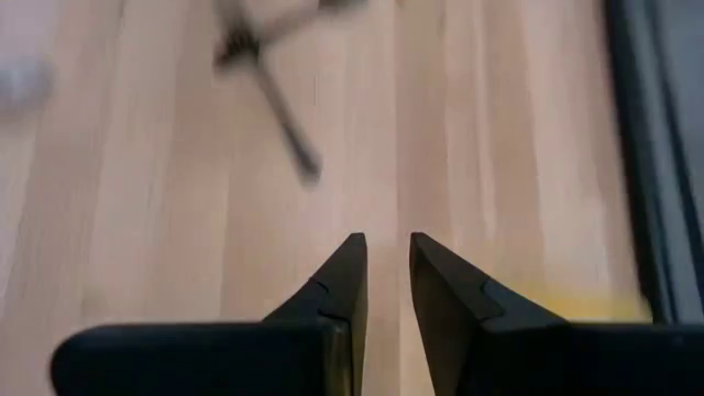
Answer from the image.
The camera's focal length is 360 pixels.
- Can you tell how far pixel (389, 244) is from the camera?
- 11.9 in.
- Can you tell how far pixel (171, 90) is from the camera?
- 11.4 in.
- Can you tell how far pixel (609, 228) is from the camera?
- 13.6 in.
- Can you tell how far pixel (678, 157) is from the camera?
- 14.5 in.
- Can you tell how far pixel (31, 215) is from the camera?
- 10.0 in.
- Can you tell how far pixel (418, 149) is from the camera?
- 12.7 in.
